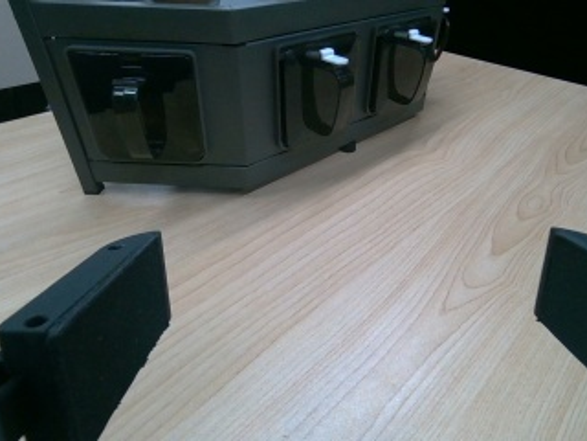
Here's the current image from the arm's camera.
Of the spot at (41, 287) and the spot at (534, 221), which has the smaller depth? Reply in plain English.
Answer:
The spot at (41, 287), I think.
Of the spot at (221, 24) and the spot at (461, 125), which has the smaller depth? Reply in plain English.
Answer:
The spot at (221, 24), I think.
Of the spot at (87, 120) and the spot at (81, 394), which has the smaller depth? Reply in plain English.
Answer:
The spot at (81, 394), I think.
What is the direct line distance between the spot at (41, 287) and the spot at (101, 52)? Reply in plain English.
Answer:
~176 millimeters
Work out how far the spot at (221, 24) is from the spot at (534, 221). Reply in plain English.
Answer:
Looks like 309 millimeters.
